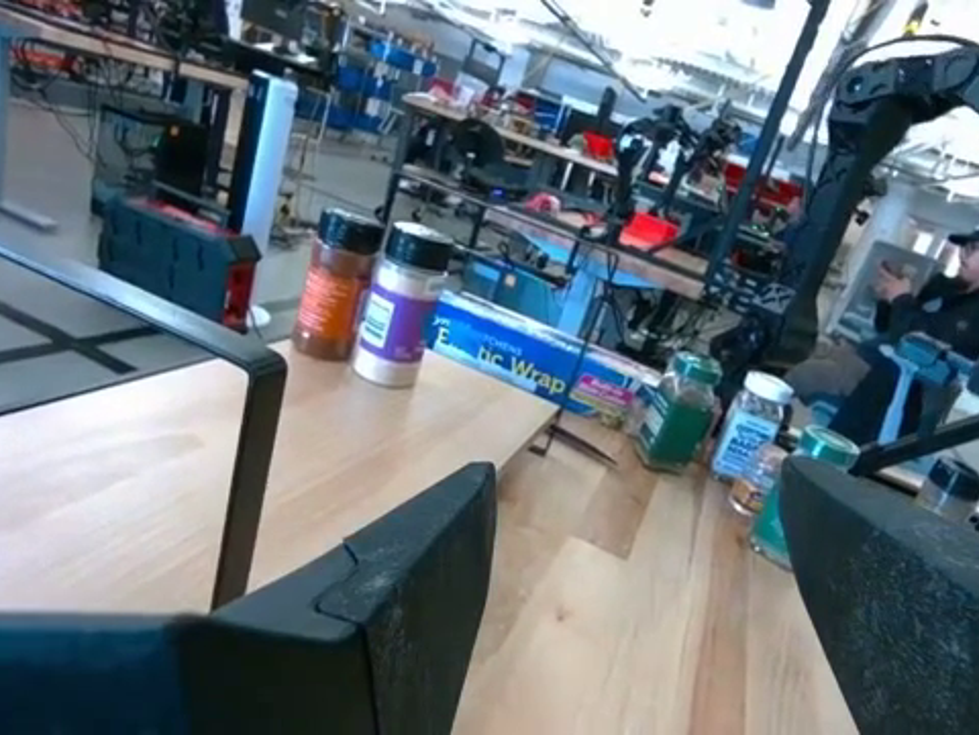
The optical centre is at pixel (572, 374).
- Roughly where is the purple label relative to the camera, in metres? Use x forward, y left, z up for the axes and give x, y, z.
= (0.455, 0.120, 0.040)
- Could you work out the 3D offset from the gripper's fingertips to the brown jar? Three numbers please, in metres, along the camera axes: x forward, y left, z up.
= (0.350, 0.172, 0.082)
